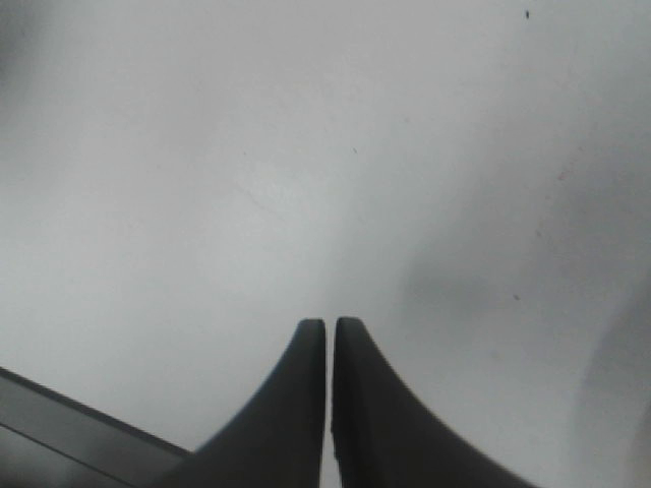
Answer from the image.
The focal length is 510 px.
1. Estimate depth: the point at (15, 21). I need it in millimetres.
about 211 millimetres
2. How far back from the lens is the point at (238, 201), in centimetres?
about 20.0 centimetres
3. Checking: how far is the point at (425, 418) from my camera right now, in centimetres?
about 7.8 centimetres
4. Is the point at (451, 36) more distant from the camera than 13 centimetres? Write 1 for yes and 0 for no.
1
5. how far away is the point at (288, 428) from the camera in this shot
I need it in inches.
about 2.9 inches
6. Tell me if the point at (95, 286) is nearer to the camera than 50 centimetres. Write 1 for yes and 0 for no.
1
